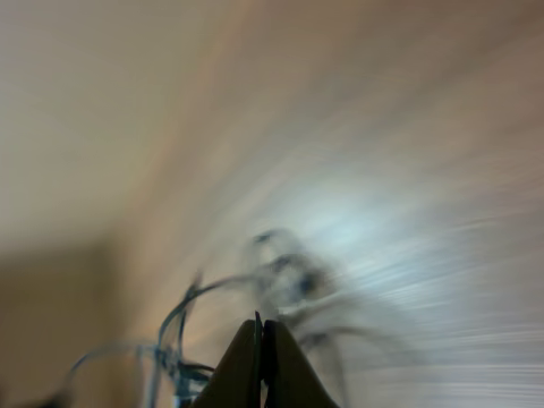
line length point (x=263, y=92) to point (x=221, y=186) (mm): 148
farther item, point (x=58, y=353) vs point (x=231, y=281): point (x=58, y=353)
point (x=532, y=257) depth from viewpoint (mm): 230
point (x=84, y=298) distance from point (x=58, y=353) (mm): 156
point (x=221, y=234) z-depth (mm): 518
